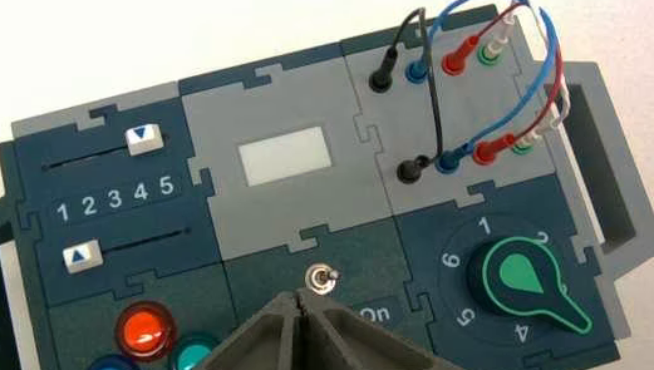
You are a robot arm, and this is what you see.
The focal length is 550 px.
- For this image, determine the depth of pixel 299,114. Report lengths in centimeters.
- 31.7 centimeters or so.
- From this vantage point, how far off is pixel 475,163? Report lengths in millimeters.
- It's 325 millimeters away.
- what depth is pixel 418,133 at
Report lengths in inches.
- It's 12.8 inches away.
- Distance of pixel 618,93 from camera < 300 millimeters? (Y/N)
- N
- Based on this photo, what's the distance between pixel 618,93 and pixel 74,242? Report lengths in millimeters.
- ~363 millimeters
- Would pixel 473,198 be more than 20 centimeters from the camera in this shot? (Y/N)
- Y
